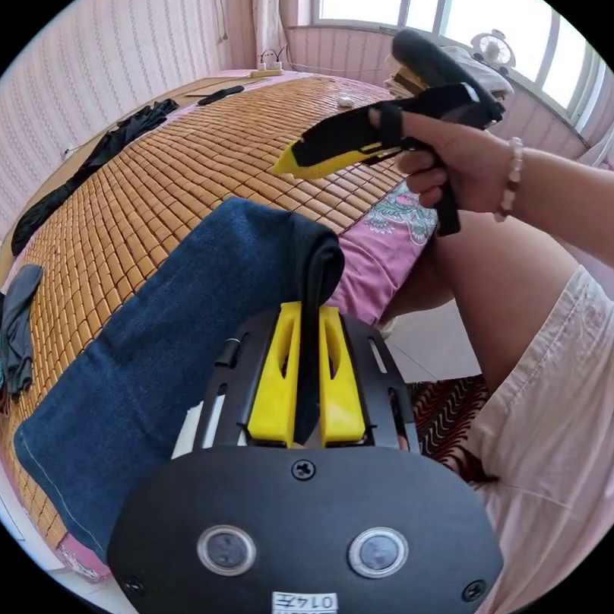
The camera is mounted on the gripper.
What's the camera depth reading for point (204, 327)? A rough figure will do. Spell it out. Two hundred sixteen millimetres
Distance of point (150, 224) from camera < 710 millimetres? Yes
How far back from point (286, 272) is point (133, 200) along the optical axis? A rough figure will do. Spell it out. One hundred ten millimetres
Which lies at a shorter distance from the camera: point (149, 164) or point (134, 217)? Point (134, 217)
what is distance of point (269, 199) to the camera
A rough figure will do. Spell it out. Three hundred twenty-three millimetres
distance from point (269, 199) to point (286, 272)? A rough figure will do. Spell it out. One hundred sixty-five millimetres
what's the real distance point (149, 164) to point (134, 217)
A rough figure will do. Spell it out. Two hundred thirty-two millimetres
